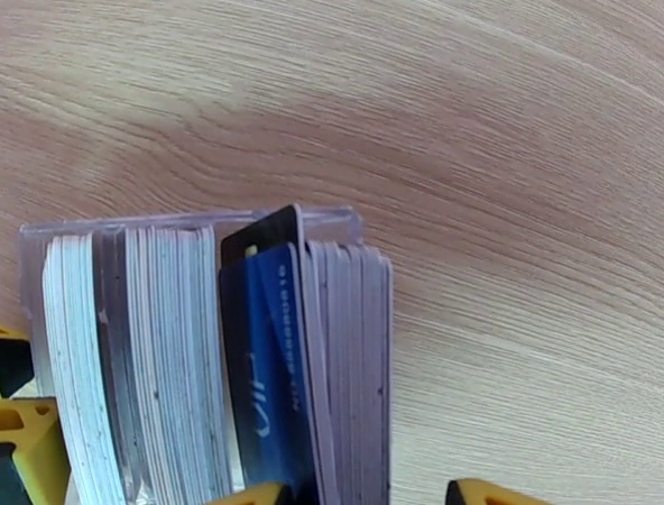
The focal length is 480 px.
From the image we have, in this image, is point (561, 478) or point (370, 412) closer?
point (370, 412)

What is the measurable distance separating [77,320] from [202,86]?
96 millimetres

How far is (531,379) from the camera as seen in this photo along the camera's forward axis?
0.164 metres

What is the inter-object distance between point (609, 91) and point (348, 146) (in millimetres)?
112

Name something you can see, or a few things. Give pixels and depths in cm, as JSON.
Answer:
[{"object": "blue card", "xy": [265, 386], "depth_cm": 9.2}]

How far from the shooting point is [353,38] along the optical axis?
0.159m

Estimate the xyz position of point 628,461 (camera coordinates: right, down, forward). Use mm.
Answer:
(135, 96, 167)

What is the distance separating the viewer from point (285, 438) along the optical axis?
0.289ft

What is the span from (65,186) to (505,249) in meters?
0.168

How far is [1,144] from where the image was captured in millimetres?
157

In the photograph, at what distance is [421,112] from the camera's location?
0.526ft

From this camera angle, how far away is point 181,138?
6.27 inches

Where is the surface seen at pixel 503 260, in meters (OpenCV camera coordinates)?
(0.061, 0.003, 0.163)

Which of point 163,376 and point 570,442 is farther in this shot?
point 570,442

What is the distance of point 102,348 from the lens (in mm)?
104

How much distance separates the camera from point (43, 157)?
0.158m

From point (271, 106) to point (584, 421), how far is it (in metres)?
0.174
